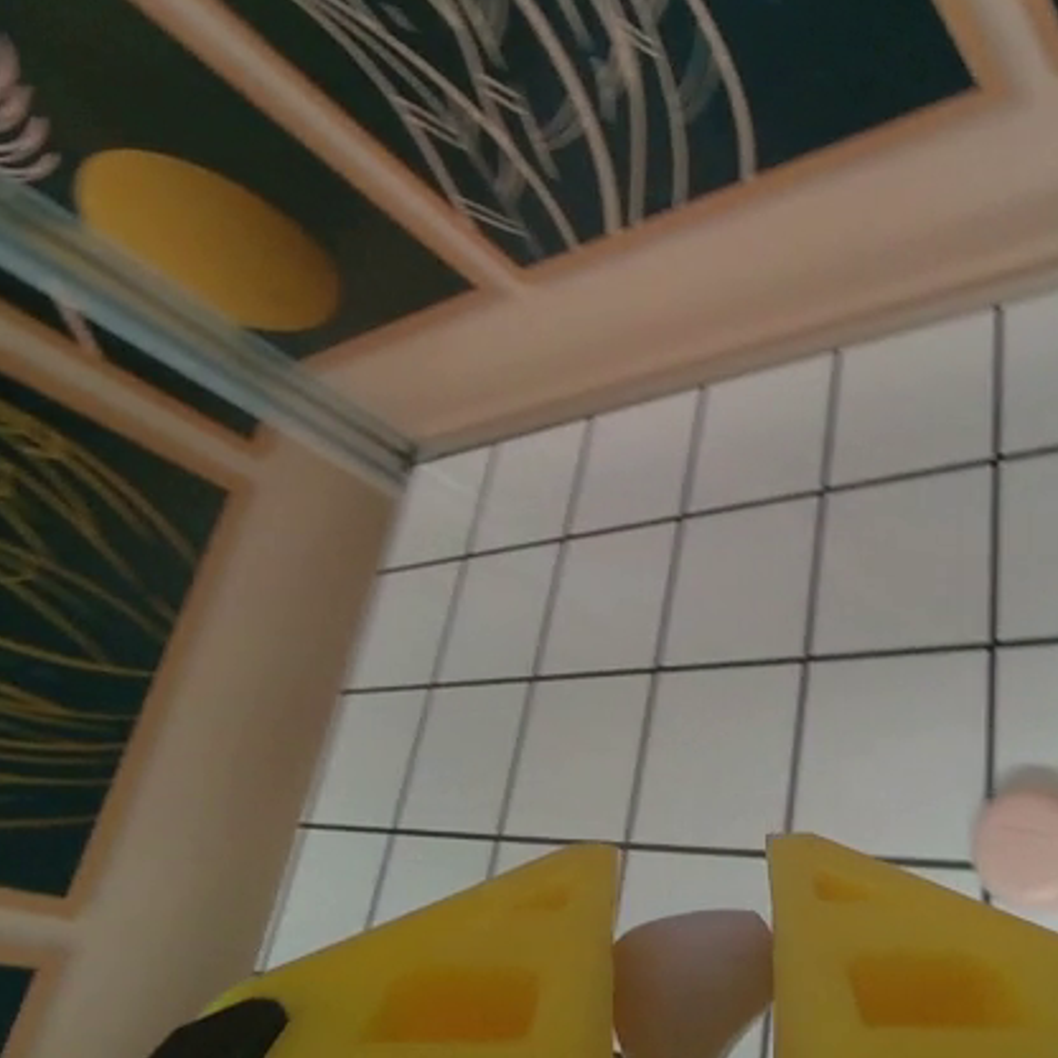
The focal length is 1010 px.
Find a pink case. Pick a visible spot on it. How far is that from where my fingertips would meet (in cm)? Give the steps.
Where the fingertips would meet: at (693, 895), depth: about 9.3 cm
Pink case: at (1036, 838), depth: about 40.0 cm
Forward = object depth - fingertip depth = 40.0 - 9.3 = 30.7 cm
Right of the fingertips: about 14.4 cm
Down from the fingertips: about 9.1 cm
Total distance = sqrt(forward^2 + right^2 + down^2) = sqrt(30.7^2 + 14.4^2 + 9.1^2) = 35.1 cm
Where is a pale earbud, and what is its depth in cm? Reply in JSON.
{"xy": [693, 977], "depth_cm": 9.3}
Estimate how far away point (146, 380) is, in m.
0.747
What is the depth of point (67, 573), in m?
0.685
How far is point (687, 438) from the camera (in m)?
0.659
